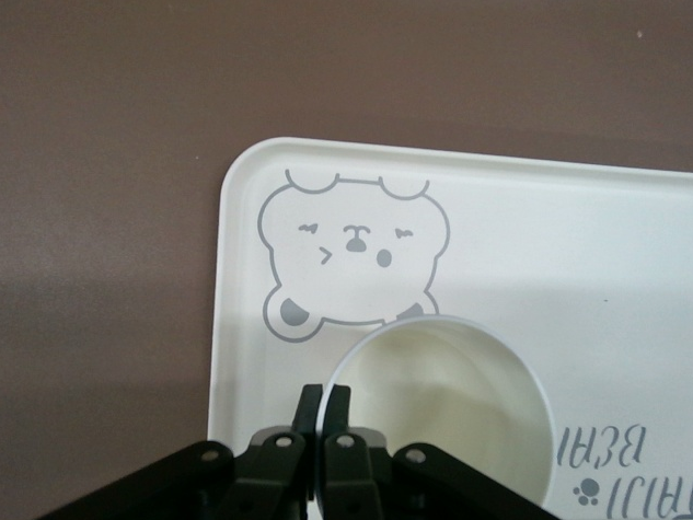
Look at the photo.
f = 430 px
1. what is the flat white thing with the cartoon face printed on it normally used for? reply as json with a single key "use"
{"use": "carrying or serving food and drinks"}
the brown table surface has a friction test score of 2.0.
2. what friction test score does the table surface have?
a score of 2.0
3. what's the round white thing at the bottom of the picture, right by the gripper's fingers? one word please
cup
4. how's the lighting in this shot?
fairly dim and soft
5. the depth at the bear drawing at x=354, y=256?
23 cm.
